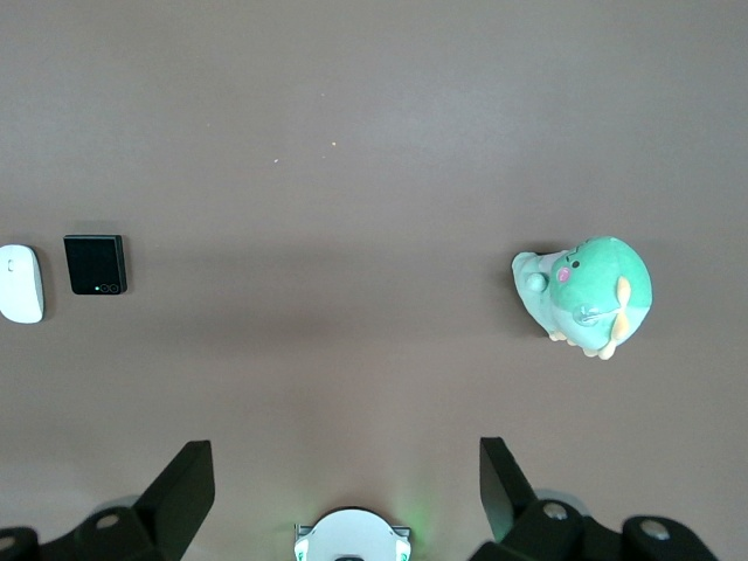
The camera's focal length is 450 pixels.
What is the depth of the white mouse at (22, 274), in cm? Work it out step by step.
Real span ~ 11.1 cm
Edge pixels: (22, 246), (22, 323)
Span in pixels = 323 - 246 = 77 px
Distance = focal length * real span / span in pixels = 450 * 11.1 / 77 = 64.9 cm
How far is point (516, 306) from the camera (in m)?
0.649
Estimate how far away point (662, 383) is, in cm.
67.8
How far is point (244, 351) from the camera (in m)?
0.664
